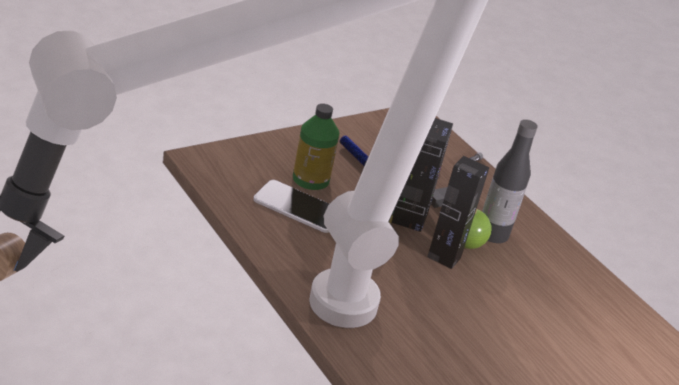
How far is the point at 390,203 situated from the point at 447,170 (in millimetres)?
526

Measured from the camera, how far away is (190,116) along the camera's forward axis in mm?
3601

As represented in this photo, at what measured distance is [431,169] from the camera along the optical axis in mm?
1737

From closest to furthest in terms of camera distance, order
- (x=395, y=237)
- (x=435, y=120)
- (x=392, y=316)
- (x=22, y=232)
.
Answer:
(x=395, y=237), (x=392, y=316), (x=435, y=120), (x=22, y=232)

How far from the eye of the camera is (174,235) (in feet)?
10.070

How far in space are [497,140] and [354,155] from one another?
77.45 inches

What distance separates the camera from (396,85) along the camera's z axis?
4.034 metres

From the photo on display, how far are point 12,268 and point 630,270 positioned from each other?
2.450 metres

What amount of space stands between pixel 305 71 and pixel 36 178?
9.217 ft

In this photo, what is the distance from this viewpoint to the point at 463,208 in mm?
1674

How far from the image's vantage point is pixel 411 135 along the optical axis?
4.654 feet

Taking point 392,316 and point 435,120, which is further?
point 435,120

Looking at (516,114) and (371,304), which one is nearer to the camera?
(371,304)

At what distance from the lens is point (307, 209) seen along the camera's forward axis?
1.794 meters

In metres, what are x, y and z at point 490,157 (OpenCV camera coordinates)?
(0.544, -0.125, 3.727)

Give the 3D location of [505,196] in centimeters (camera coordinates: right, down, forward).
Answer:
(28.4, 0.8, 176.7)

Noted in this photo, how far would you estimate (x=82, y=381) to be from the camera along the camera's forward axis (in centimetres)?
255.8
